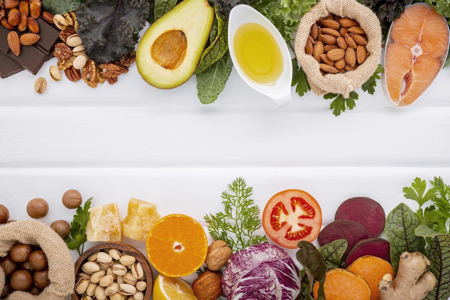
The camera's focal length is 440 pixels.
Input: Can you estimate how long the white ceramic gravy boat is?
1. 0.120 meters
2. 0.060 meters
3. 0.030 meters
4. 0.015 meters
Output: 1
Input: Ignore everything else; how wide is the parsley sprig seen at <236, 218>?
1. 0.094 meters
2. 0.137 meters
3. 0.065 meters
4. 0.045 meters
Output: 3
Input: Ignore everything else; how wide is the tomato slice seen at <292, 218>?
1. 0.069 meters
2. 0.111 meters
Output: 1
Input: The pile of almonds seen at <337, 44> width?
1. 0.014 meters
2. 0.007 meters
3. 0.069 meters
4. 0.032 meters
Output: 3
